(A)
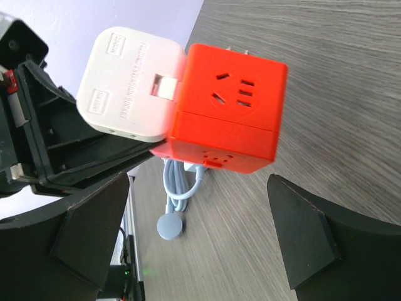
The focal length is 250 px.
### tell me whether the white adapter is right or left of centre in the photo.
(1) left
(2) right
(1) left

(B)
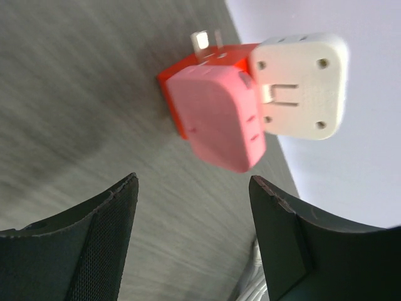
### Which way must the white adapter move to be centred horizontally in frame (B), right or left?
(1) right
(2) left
(2) left

